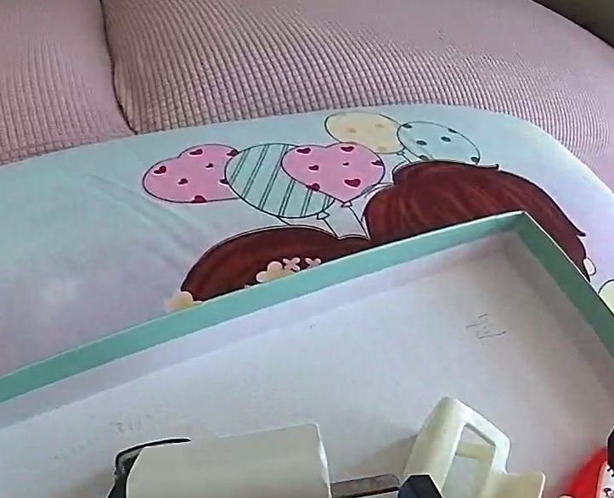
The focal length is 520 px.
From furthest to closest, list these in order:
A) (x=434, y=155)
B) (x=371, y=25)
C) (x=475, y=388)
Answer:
1. (x=371, y=25)
2. (x=434, y=155)
3. (x=475, y=388)

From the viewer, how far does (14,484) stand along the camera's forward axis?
16.3cm

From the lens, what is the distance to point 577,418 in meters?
0.21

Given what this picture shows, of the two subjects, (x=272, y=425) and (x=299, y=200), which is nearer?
(x=272, y=425)

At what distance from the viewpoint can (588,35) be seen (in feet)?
2.31

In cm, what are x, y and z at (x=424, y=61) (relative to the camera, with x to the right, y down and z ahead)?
(11.6, -19.0, 49.0)

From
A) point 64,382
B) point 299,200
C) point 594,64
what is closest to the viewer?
point 64,382

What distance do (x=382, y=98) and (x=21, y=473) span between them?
40.2 centimetres

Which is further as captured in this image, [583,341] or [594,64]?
[594,64]

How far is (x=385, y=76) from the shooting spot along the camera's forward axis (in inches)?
18.26

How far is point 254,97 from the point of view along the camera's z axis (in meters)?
0.43

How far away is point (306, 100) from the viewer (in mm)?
434

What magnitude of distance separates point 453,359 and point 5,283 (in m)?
0.22

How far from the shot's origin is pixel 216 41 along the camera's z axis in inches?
18.37

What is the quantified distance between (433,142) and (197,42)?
0.25m

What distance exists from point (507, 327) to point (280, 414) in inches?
4.87

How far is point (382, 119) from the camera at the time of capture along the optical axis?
1.236 feet

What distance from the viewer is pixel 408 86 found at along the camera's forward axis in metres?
0.47

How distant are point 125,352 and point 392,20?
490 mm

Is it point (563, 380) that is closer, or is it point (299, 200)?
point (563, 380)

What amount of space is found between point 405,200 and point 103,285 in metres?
0.17

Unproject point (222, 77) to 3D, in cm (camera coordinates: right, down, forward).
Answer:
(-7.0, -15.1, 43.4)

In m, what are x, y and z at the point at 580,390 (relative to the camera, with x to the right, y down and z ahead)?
(0.136, 0.063, 0.225)
